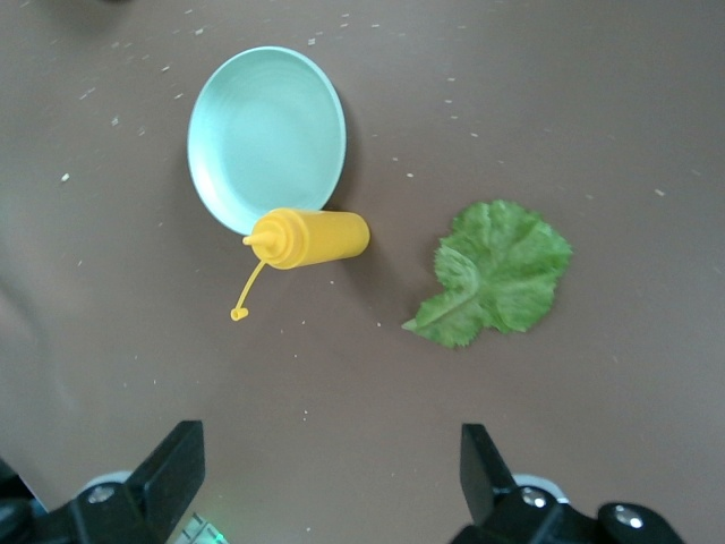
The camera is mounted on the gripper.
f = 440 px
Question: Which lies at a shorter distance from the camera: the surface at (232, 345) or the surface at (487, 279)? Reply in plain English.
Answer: The surface at (487, 279), I think.

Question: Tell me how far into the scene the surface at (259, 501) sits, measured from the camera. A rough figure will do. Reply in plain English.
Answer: It's about 22 inches away.

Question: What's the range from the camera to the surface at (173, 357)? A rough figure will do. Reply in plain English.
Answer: It's roughly 23 inches from the lens.

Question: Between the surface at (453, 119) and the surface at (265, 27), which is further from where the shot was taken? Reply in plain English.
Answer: The surface at (265, 27) is the farther one.

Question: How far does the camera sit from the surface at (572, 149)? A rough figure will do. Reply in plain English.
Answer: It's roughly 15 inches from the lens.

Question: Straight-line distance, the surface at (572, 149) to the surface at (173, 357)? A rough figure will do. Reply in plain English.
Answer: Looks like 21 inches.

